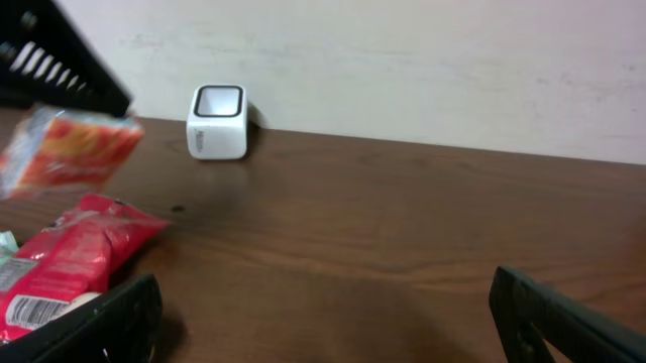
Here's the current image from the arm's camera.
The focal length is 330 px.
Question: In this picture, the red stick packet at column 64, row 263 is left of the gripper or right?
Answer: left

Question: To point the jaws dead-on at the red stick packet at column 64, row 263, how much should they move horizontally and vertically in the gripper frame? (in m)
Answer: left: 0.210, down: 0.101

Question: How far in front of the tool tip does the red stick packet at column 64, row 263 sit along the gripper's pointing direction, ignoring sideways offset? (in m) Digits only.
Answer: 0.140

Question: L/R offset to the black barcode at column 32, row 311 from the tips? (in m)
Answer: left: 0.207

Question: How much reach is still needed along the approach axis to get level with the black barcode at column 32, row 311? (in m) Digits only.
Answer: 0.100

